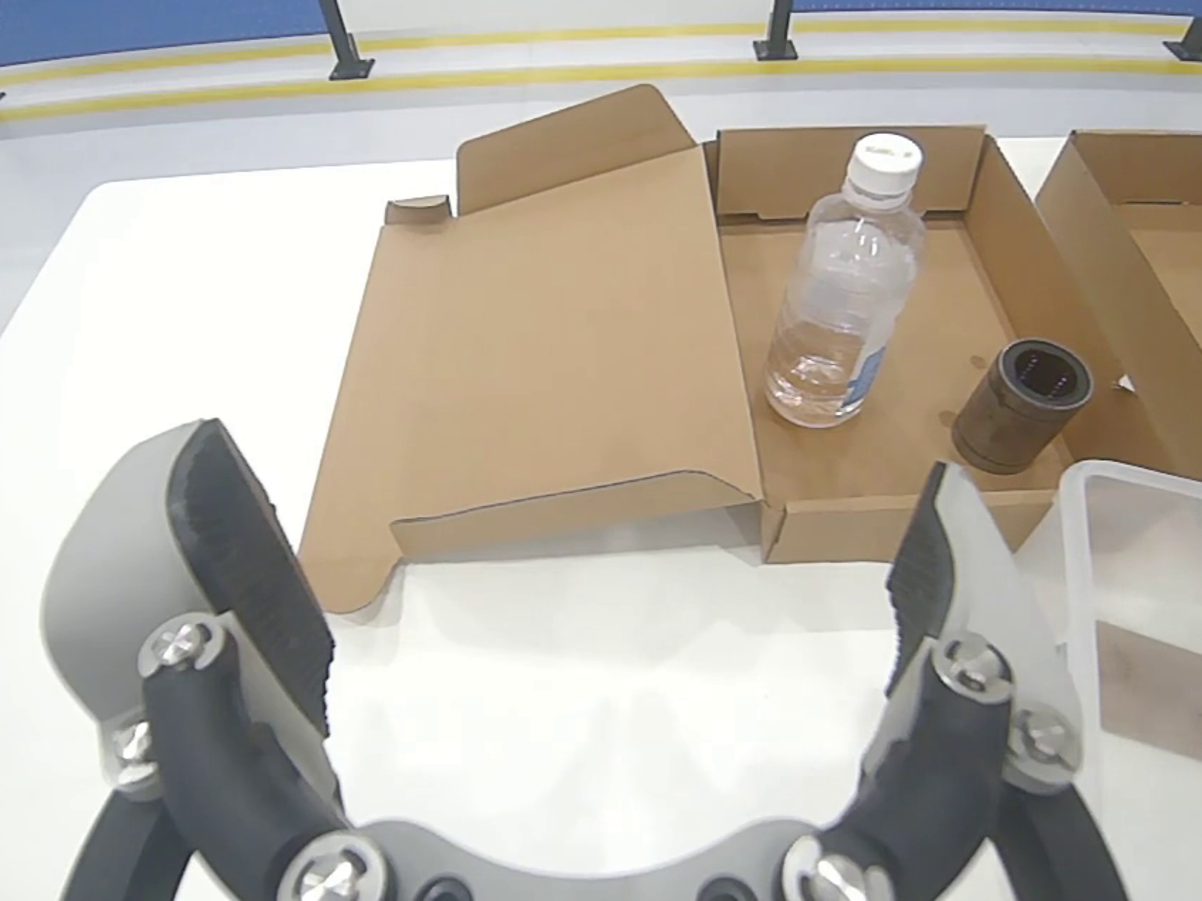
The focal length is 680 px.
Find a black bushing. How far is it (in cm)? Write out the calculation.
Position in the image: (1026, 405)
Edge pixels: (985, 376), (1054, 439)
Size in pixels = √((1054 - 985)² + (439 - 376)²) = 93 px
True size ≈ 5.1 cm
Distance from the camera = focal length · true size / size in pixels = 680 · 5.1 / 93 = 37.3 cm
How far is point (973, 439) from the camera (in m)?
0.407
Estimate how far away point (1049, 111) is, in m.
1.991
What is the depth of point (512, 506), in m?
0.333
